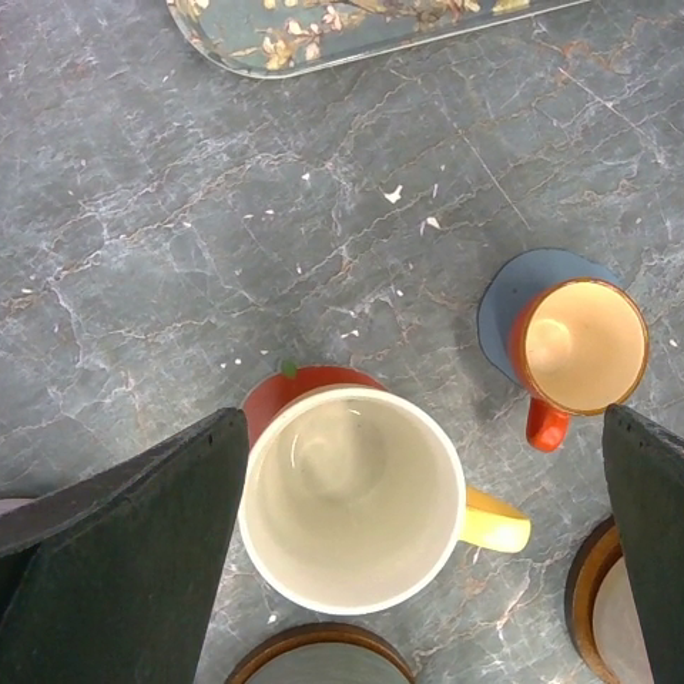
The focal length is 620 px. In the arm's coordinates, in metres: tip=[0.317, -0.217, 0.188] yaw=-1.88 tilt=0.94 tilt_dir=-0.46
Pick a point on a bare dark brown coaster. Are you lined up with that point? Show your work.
Bare dark brown coaster: at (325, 633)
Going straight down, the gripper lands at: (384, 405)
Gap right in the picture ≈ -0.017 m
Gap up in the picture ≈ -0.120 m
Picture right, in the arm's axes = (cos(yaw), sin(yaw)) = (cos(-1.88), sin(-1.88)) = (-0.304, -0.953)
Picture up, in the arm's axes = (-sin(yaw), cos(yaw)) = (0.953, -0.304)
Move = gap right · picture right + gap up · picture up = -0.017 · (-0.304, -0.953) + (-0.120) · (0.953, -0.304) = (-0.109, 0.053) m
New position = tip + move = (0.317, -0.217) + (-0.109, 0.053) = (0.208, -0.164) m
Length of the move = √((-0.109)² + 0.053²) = 0.121 m
Lined up (within 0.02 m)? 0.121 ≥ 0.02, so no
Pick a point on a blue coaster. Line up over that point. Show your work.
Blue coaster: at (539, 270)
Going straight down, the gripper lands at: (384, 405)
Gap right in the picture ≈ 0.100 m
Gap up in the picture ≈ 0.068 m
Picture right, in the arm's axes = (cos(yaw), sin(yaw)) = (cos(-1.88), sin(-1.88)) = (-0.304, -0.953)
Picture up, in the arm's axes = (-sin(yaw), cos(yaw)) = (0.953, -0.304)
Move = gap right · picture right + gap up · picture up = 0.100 · (-0.304, -0.953) + 0.068 · (0.953, -0.304) = (0.034, -0.116) m
New position = tip + move = (0.317, -0.217) + (0.034, -0.116) = (0.351, -0.333) m
Length of the move = √(0.034² + (-0.116)²) = 0.121 m
Lined up before the move (within 0.02 m)? 0.121 ≥ 0.02, so no
